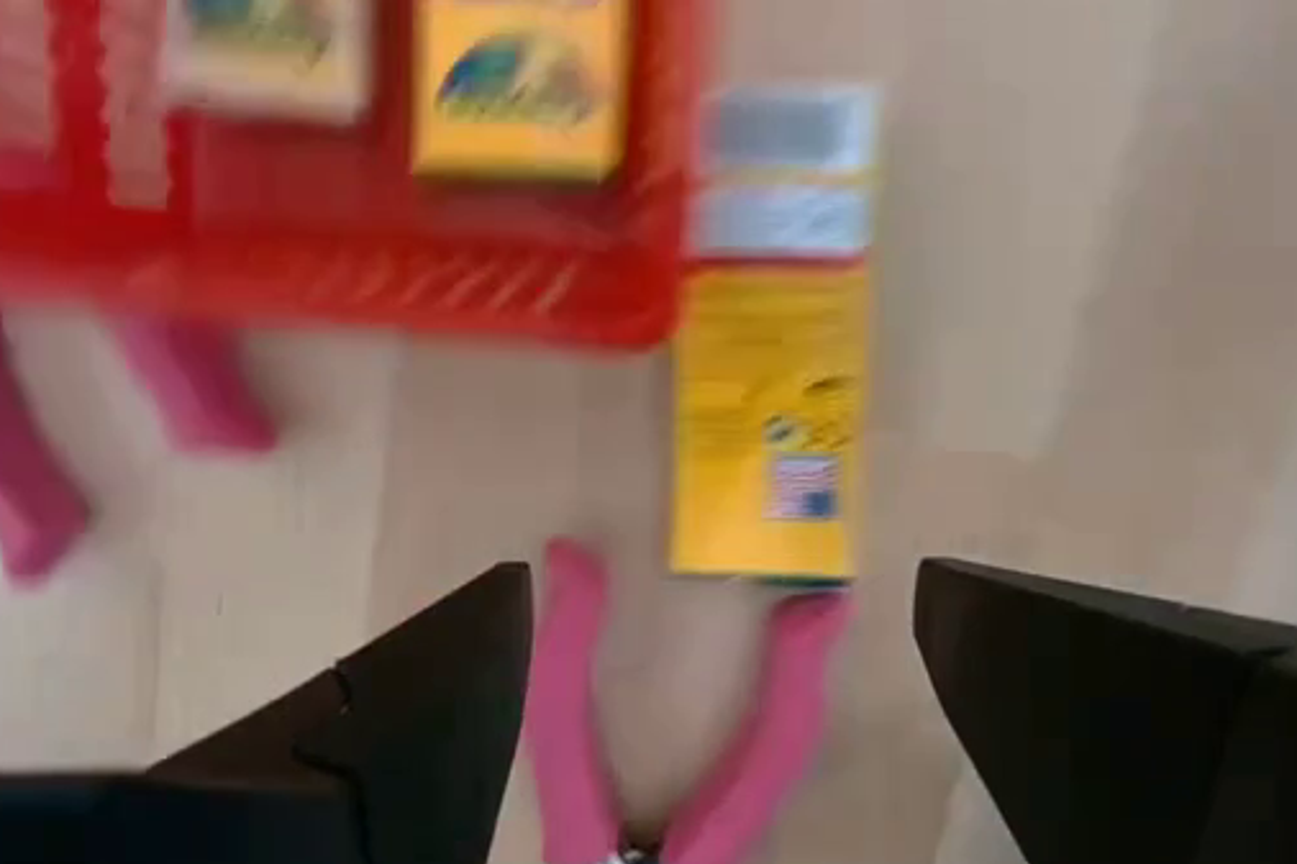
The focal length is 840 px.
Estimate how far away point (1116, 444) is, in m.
0.175
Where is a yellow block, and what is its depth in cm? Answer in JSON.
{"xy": [775, 332], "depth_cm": 15.9}
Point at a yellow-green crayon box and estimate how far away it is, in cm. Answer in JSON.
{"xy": [519, 60], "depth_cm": 14.1}
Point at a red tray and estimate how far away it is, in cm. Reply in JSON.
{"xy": [267, 183], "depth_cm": 15.6}
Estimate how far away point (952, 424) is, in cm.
17.5
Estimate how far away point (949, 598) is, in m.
0.098
